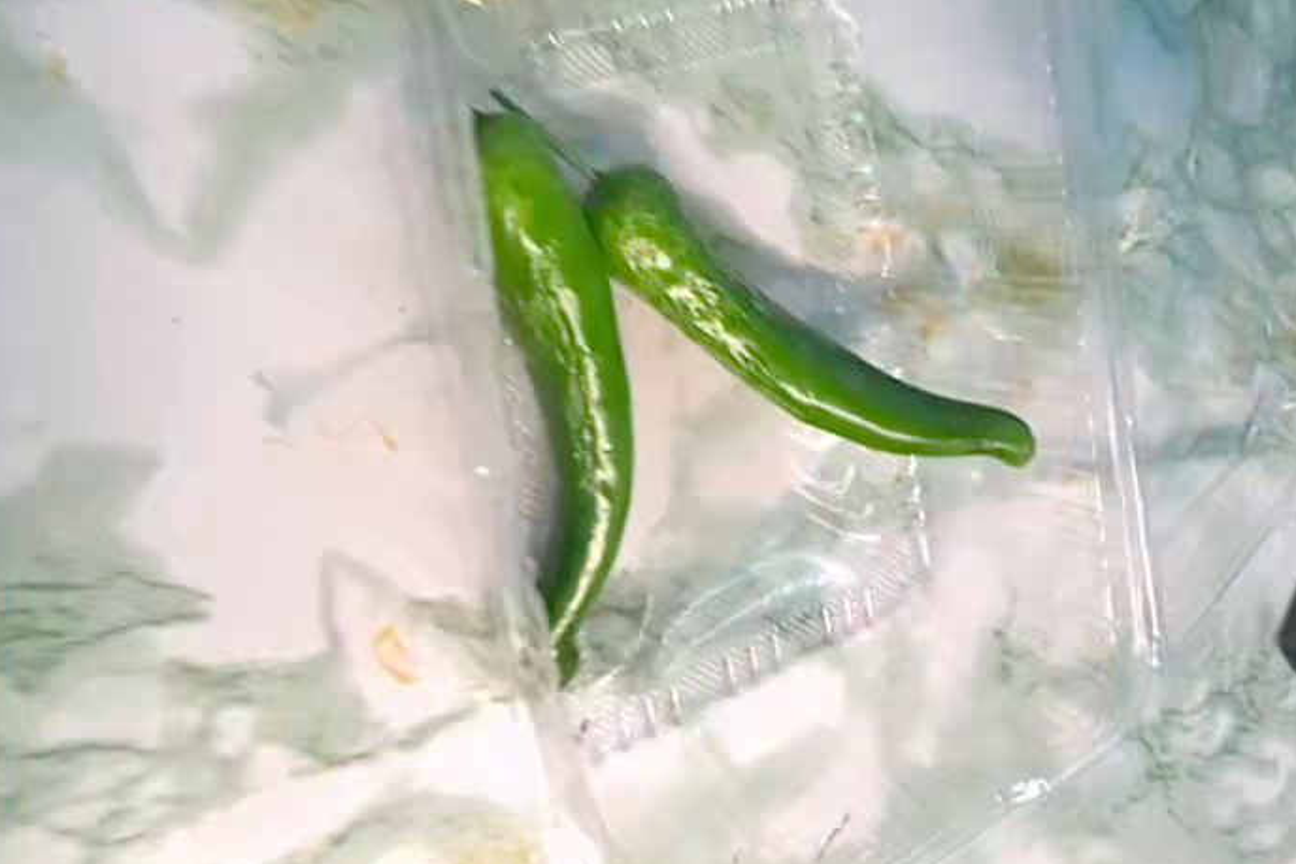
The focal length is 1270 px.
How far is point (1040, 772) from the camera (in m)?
0.339
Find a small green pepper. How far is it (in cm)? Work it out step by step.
Location: (793, 365)
Edges: (589, 203), (963, 455)
Size in pixels = sqrt((963 - 589)^2 + (455 - 203)^2) = 451 px
Actual size: about 10.2 cm
Depth = focal length * actual size / size in pixels = 1270 * 10.2 / 451 = 28.7 cm
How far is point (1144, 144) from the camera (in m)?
0.345
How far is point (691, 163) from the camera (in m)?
0.270
